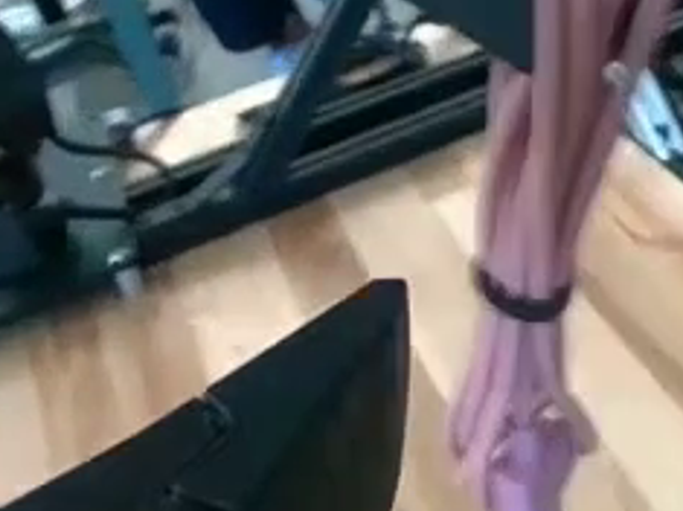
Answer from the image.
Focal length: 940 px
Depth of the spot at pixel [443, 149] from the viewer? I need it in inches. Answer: 24.9 inches from the camera.
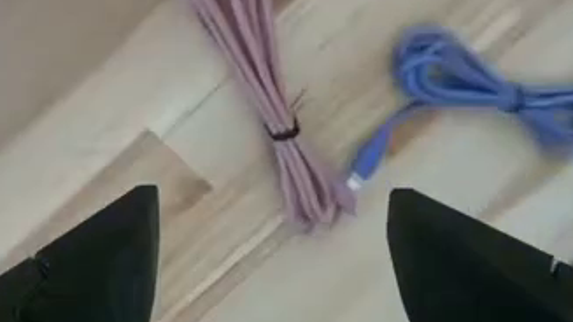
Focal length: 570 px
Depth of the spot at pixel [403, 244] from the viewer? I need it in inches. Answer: 4.0 inches from the camera.
